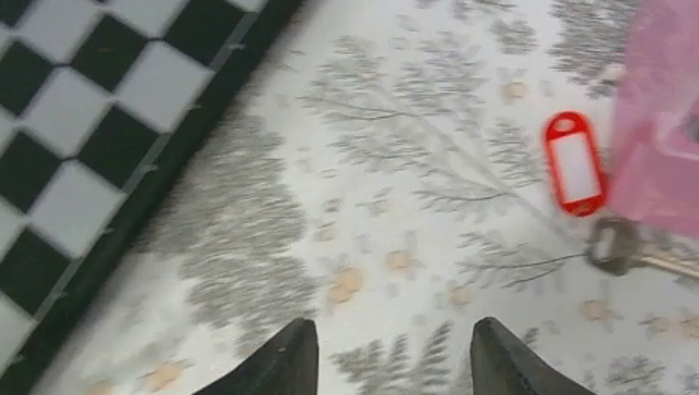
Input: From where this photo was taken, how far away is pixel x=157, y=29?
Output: Approx. 33.1 cm.
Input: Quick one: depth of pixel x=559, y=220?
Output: Approx. 28.2 cm.
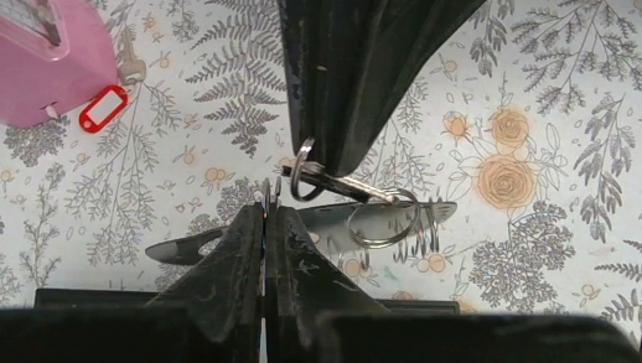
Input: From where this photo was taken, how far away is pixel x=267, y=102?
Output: Approx. 43.0 cm.
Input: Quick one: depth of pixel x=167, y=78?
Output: Approx. 44.2 cm.
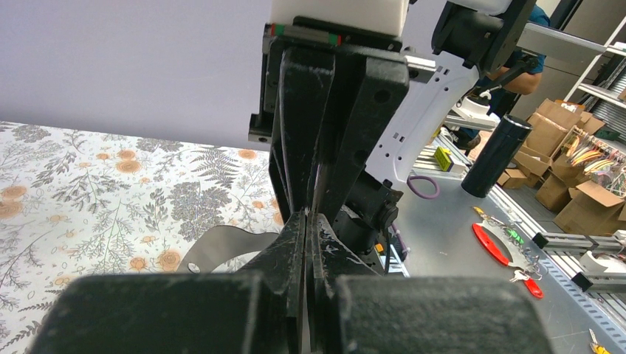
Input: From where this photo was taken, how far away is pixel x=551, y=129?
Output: Approx. 315.0 cm.
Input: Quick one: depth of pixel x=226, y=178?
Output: Approx. 62.8 cm.
